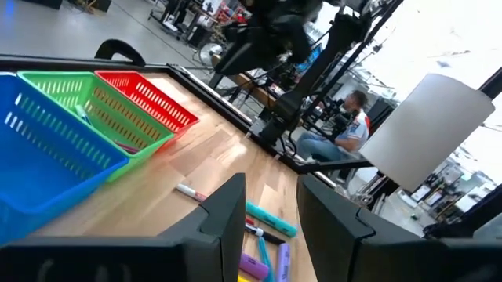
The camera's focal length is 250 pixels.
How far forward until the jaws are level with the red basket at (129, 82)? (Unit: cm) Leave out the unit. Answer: 37.8
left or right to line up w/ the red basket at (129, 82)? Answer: left
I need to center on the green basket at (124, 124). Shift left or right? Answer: left
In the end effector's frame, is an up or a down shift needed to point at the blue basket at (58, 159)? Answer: down
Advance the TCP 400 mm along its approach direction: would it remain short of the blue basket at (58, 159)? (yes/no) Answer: No.
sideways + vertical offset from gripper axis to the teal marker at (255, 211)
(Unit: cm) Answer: 0.7 to the left / 20.4 down
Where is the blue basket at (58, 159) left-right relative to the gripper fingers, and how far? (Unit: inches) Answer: 8.8 to the left
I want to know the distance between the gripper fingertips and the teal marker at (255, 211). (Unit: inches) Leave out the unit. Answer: 13.5
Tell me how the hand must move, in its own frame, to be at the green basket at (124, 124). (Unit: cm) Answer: 20.2 to the left / 4.7 down / 26.5 forward
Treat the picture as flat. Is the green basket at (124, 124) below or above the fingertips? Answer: Above.
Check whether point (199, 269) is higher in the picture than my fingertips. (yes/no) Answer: No.
